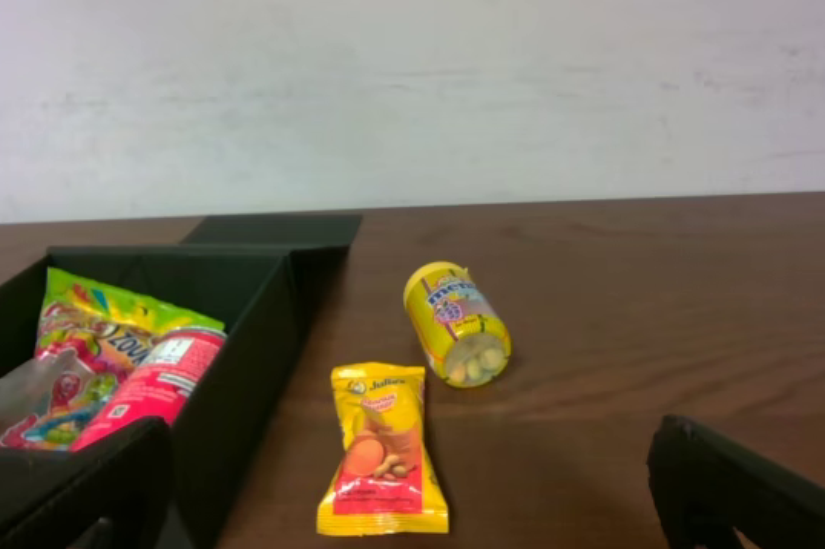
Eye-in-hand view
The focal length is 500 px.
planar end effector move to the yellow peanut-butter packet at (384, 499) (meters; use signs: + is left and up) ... 0.011, -0.136
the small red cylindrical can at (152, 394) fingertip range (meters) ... 0.208
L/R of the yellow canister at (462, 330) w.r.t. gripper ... right
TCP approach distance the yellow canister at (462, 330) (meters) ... 0.197
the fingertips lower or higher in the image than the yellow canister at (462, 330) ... lower
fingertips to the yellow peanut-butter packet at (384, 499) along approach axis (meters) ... 0.108
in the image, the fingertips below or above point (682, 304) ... below
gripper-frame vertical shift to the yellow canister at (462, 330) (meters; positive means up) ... -0.091
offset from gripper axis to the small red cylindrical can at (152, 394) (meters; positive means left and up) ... 0.131, -0.092
